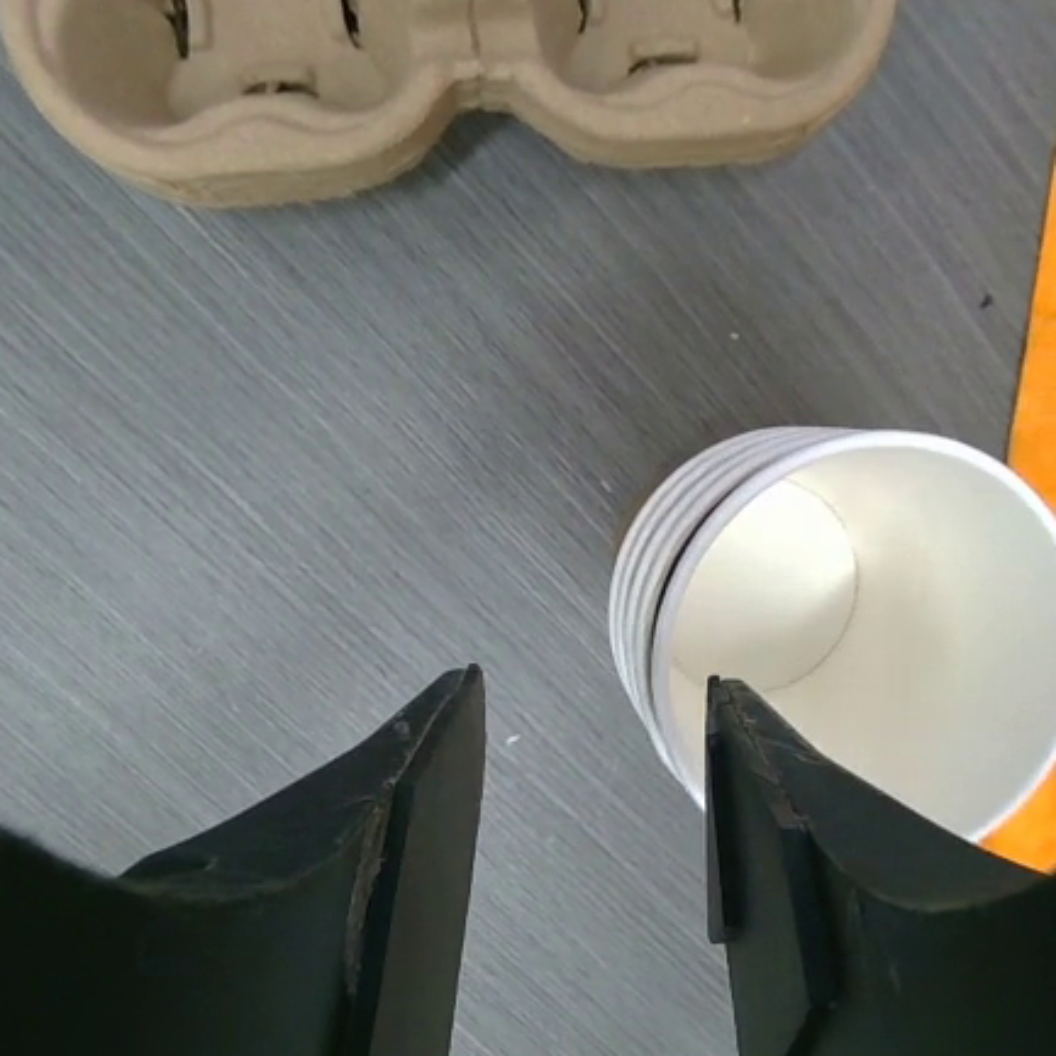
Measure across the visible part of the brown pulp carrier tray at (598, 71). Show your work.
Physical size ≈ 19.2 cm
Edges: (37, 103), (845, 103)
Size in the image = 845 - 37 = 808 px
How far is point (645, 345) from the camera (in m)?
0.309
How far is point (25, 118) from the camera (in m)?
0.272
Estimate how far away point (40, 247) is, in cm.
27.9
